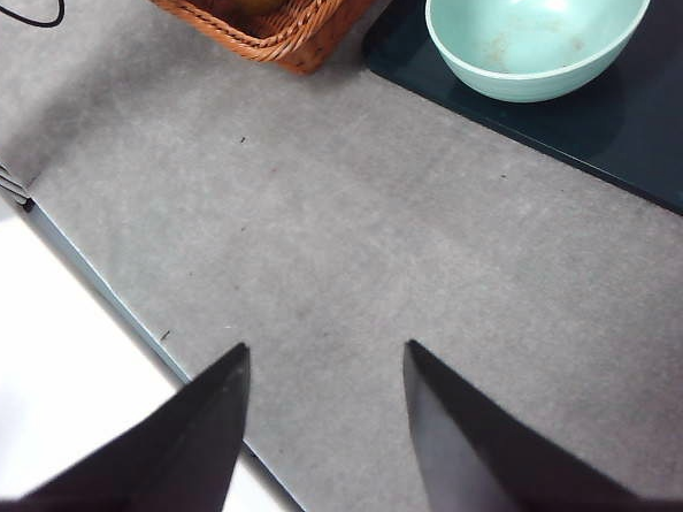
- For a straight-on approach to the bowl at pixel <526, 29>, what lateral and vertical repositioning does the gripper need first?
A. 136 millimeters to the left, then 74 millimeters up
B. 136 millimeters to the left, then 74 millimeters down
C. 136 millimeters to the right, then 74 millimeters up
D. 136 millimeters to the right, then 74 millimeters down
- C.
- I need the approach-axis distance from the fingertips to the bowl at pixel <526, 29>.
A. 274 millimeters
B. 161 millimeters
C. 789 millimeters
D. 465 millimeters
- A.
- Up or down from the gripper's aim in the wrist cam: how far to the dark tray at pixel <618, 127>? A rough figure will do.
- 20 millimeters up.
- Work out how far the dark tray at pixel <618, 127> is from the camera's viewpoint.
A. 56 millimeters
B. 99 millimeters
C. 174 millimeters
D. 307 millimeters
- D.
